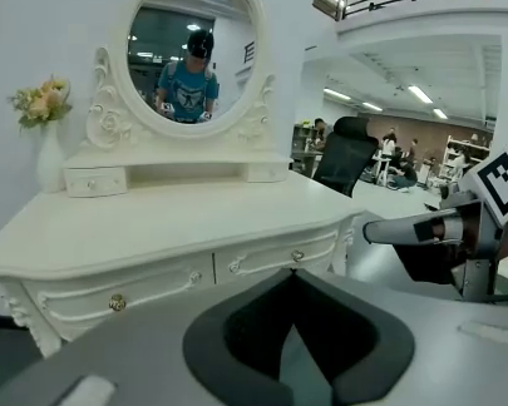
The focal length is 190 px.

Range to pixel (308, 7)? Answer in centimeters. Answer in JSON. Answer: {"value_cm": 55.5}
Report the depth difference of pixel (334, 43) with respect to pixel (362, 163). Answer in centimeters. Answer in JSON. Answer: {"value_cm": 106.3}
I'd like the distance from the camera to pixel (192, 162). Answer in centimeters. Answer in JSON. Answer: {"value_cm": 56.5}
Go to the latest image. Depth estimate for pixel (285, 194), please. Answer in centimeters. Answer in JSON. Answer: {"value_cm": 61.1}
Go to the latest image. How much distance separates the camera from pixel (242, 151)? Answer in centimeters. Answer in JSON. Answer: {"value_cm": 70.7}
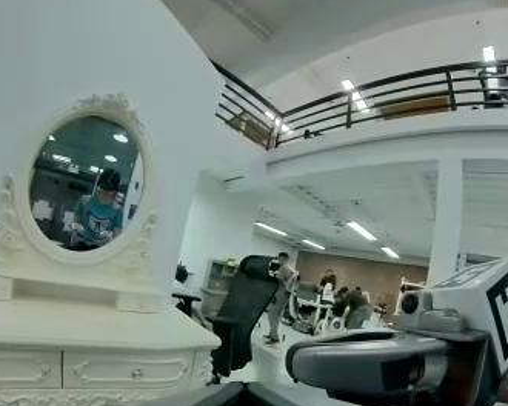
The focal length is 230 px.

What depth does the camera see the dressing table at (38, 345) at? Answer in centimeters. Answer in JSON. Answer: {"value_cm": 33.9}
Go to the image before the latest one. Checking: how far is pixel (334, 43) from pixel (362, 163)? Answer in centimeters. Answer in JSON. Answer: {"value_cm": 255.6}
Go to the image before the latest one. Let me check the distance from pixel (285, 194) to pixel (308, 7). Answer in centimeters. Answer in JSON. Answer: {"value_cm": 85.1}
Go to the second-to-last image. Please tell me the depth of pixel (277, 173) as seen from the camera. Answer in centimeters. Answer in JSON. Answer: {"value_cm": 69.6}
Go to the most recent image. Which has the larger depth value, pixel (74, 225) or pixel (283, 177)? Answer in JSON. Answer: {"value": "pixel (283, 177)"}
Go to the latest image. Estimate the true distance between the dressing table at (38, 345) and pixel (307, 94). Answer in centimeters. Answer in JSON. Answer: {"value_cm": 442.6}
